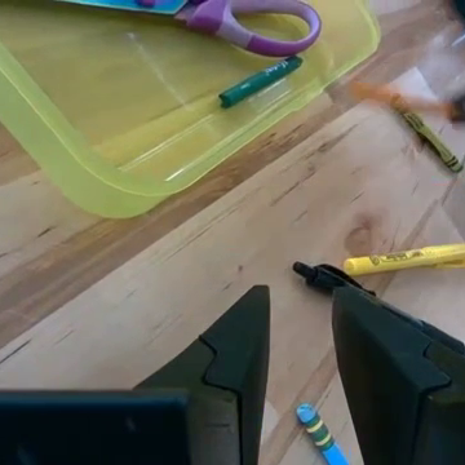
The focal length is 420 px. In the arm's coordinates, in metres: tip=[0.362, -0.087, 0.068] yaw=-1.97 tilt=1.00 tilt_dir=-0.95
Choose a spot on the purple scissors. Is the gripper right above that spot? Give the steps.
Purple scissors: pixel (218, 23)
Spot straight below the gripper: (183, 348)
Offset right in the image ≈ -0.005 m (measured parallel to the ground, though from here the point appears right of the landing spot)
Offset up in the image ≈ 0.158 m
Image right, in the arm's axes = (cos(yaw), sin(yaw)) = (cos(-1.97), sin(-1.97)) = (-0.389, -0.921)
Image up, in the arm's axes = (-sin(yaw), cos(yaw)) = (0.921, -0.389)
Move = offset right * image right + offset up * image up = -0.005 * (-0.389, -0.921) + 0.158 * (0.921, -0.389) = (0.147, -0.057) m
New position = tip + move = (0.362, -0.087) + (0.147, -0.057) = (0.509, -0.144) m
Length of the move = sqrt(0.147^2 + (-0.057)^2) = 0.158 m
Lined up (within 0.02 m)? 0.158 >= 0.02, so no
